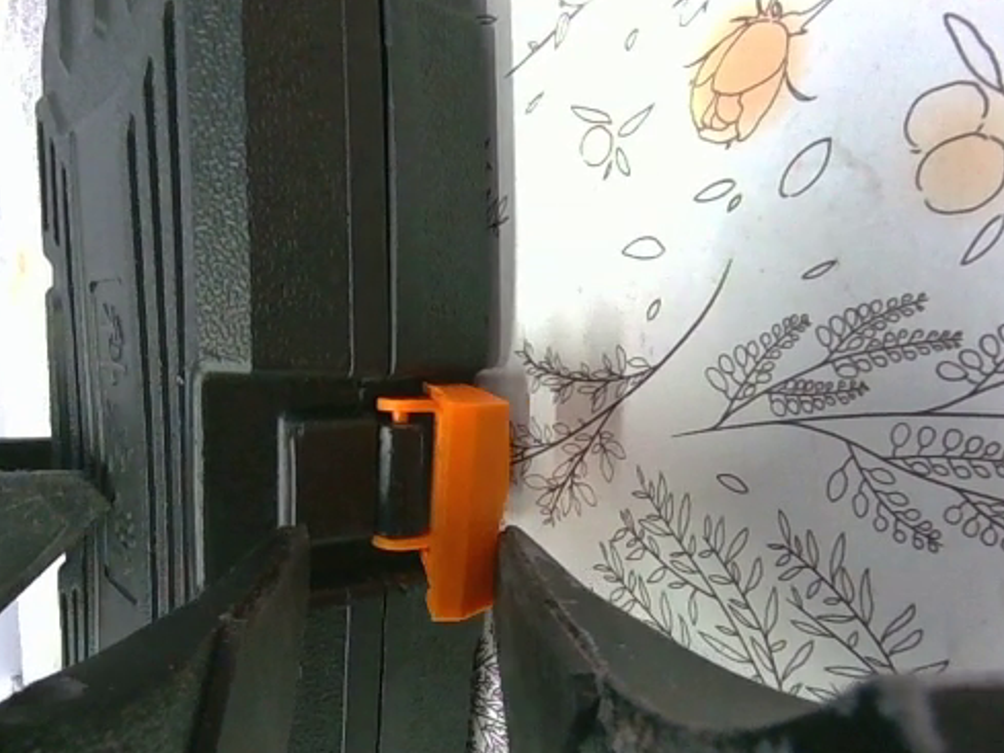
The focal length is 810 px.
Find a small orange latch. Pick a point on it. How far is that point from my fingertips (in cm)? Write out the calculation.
Where the fingertips would meet: at (397, 546), depth: about 14.9 cm
Small orange latch: at (469, 468), depth: about 14.8 cm
Ahead = object depth - fingertip depth = 14.8 - 14.9 = -0.1 cm
Right of the fingertips: about 1.3 cm
Down from the fingertips: about -1.4 cm
Straight-line distance = sqrt(ahead^2 + right^2 + down^2) = sqrt((-0.1)^2 + 1.3^2 + (-1.4)^2) = 1.9 cm
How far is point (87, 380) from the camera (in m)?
0.214
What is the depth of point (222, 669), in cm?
8.4
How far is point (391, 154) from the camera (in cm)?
14.9
